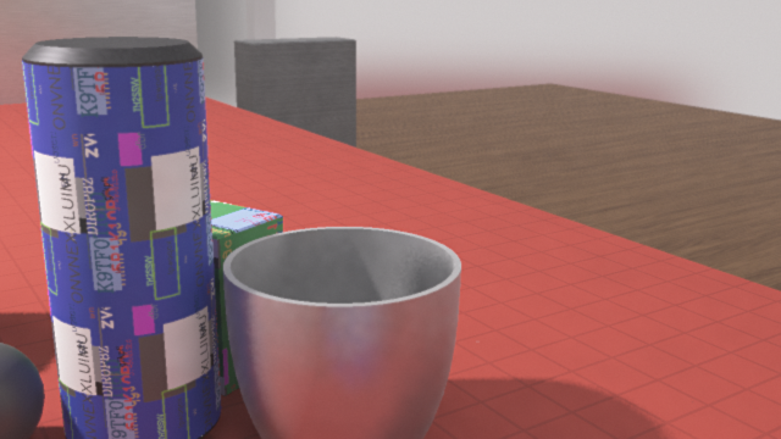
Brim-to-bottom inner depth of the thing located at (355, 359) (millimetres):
61 millimetres
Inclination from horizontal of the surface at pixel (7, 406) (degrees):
76 degrees
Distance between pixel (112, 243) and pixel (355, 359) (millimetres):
80 millimetres
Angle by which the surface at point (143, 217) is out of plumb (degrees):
0 degrees
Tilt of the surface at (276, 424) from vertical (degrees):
14 degrees
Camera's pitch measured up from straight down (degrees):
73 degrees
